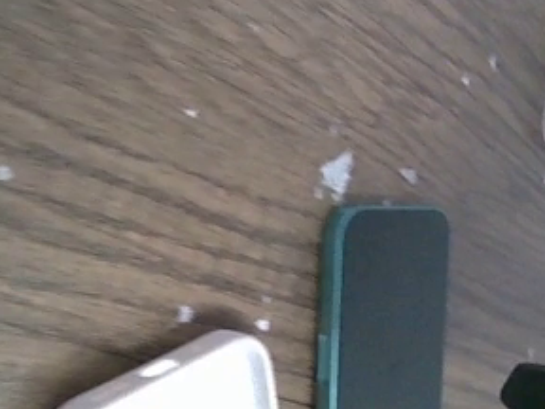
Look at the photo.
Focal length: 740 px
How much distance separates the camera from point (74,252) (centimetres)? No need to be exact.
roughly 18 centimetres
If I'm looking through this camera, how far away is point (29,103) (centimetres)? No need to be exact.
roughly 17 centimetres
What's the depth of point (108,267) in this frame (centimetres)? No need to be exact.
roughly 19 centimetres
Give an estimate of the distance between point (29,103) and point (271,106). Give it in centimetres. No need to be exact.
roughly 8 centimetres
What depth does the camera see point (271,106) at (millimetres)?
roughly 233 millimetres
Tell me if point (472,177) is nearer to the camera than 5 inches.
no
